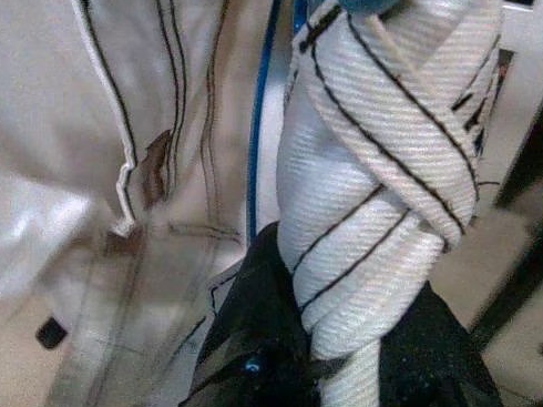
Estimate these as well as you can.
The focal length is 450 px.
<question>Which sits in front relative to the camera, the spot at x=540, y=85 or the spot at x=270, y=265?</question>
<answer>the spot at x=270, y=265</answer>
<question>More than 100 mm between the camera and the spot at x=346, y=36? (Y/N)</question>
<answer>N</answer>
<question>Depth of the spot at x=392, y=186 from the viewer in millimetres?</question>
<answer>around 57 mm</answer>
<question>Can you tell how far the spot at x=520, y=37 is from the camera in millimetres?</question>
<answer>around 615 mm</answer>
